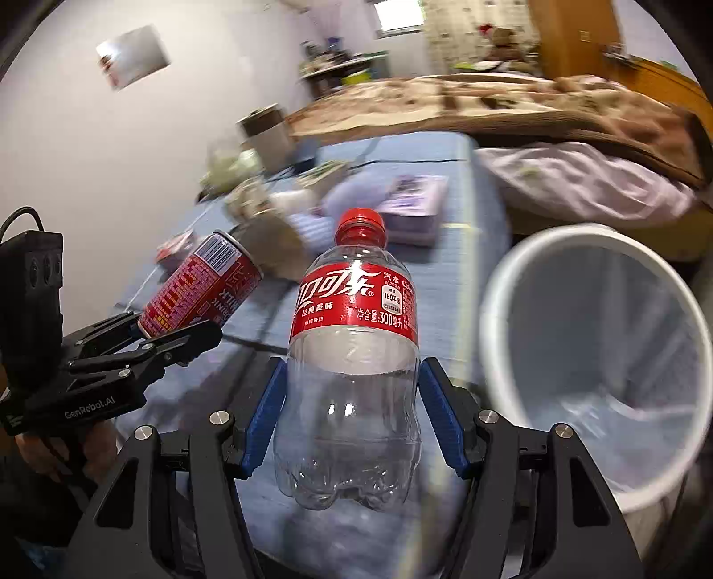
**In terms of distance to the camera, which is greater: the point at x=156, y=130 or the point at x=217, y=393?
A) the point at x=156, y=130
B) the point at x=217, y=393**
A

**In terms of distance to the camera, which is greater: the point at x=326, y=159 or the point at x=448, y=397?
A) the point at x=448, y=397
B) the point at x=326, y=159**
B

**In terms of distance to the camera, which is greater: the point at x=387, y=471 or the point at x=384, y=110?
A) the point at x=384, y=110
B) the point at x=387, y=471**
A

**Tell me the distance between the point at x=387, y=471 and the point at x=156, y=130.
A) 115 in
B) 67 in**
B

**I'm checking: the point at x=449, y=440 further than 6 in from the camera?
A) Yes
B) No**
B

